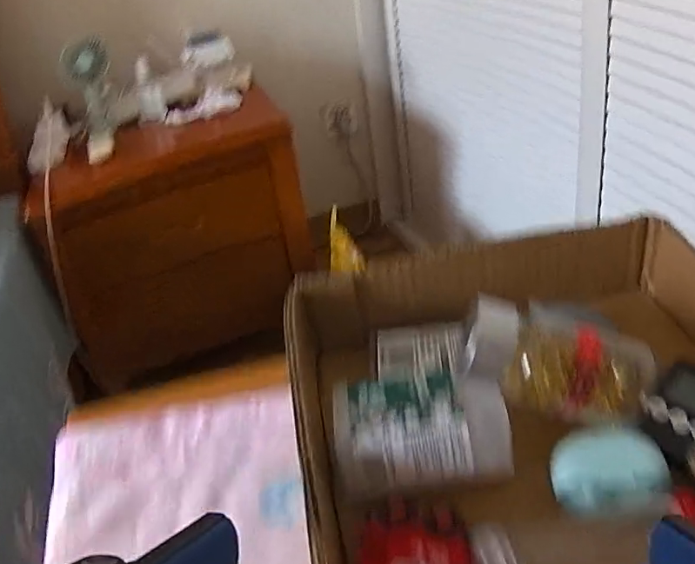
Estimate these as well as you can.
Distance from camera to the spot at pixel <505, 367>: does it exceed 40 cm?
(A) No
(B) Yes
A
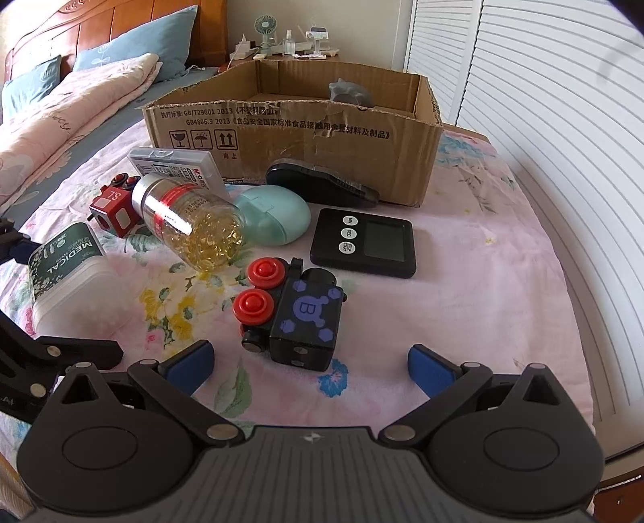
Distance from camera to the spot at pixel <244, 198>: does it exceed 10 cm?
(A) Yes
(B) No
A
